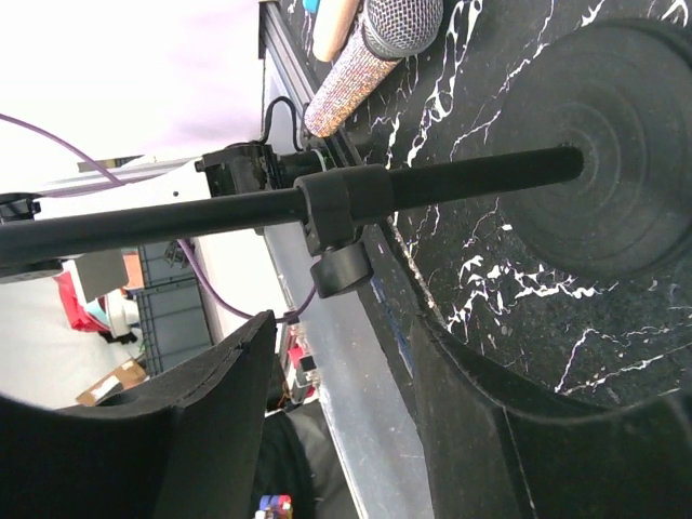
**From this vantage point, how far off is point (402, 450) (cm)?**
51.7 centimeters

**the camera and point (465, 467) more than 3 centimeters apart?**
yes

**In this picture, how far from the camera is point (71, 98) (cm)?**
64.9 centimeters

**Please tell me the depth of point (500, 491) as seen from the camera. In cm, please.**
6.5 centimeters

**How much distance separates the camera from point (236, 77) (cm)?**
72.5 centimeters

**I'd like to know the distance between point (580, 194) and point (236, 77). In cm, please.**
66.4 centimeters

